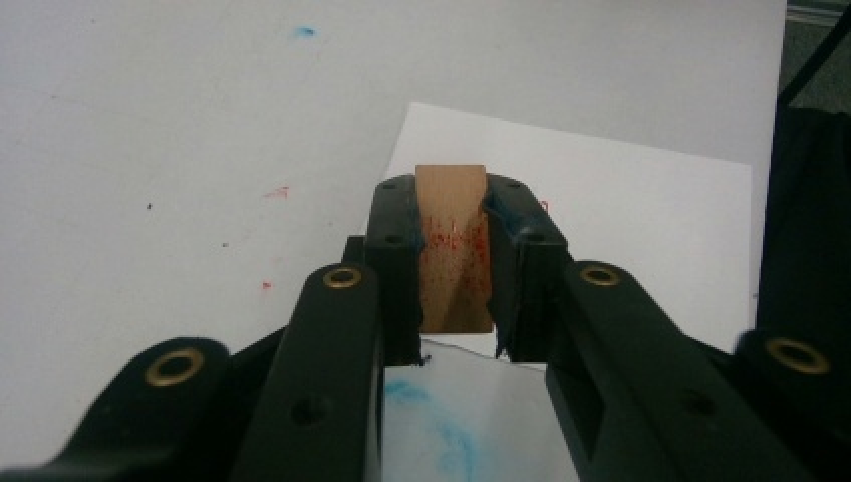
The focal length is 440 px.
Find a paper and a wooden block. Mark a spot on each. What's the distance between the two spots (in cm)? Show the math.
Paper: at (649, 205), depth ≈ 17.7 cm
Wooden block: at (450, 185), depth ≈ 10.8 cm
Difference across the image ≈ 8.5 cm
Depth difference = 17.7 - 10.8 = 6.9 cm
Total distance = sqrt(difference across the image^2 + depth difference^2) = sqrt(8.5^2 + 6.9^2) = 10.9 cm
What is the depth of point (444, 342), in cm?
16.6
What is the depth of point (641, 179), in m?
0.18
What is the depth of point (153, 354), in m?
0.06
